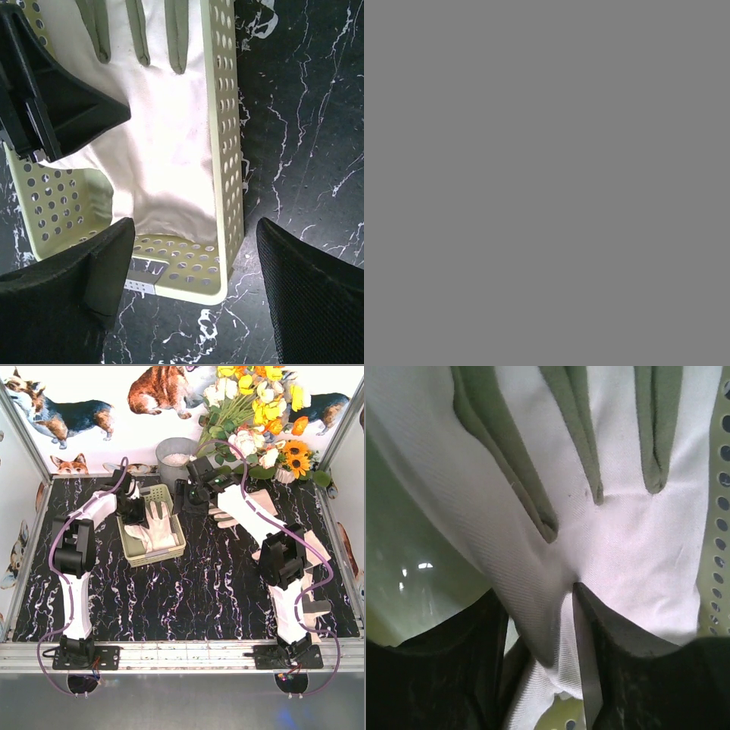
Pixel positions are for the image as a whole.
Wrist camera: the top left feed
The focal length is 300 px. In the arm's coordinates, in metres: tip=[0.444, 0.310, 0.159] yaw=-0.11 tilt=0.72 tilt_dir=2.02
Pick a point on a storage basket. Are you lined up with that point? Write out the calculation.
Storage basket: pixel (223, 114)
Going straight down, the gripper lands at: (260, 170)
Offset right in the picture ≈ -0.015 m
Offset up in the picture ≈ 0.051 m
Picture right, in the arm's axes = (cos(yaw), sin(yaw)) = (cos(-0.11), sin(-0.11)) = (0.994, -0.110)
Picture up, in the arm's axes = (-sin(yaw), cos(yaw)) = (0.110, 0.994)
Move = offset right × picture right + offset up × picture up = -0.015 × (0.994, -0.110) + 0.051 × (0.110, 0.994) = (-0.009, 0.052) m
New position = tip + move = (0.444, 0.310) + (-0.009, 0.052) = (0.435, 0.362) m
Distance to move = √((-0.009)² + 0.052²) = 0.053 m
Lined up (within 0.02 m)? 0.053 ≥ 0.02, so no
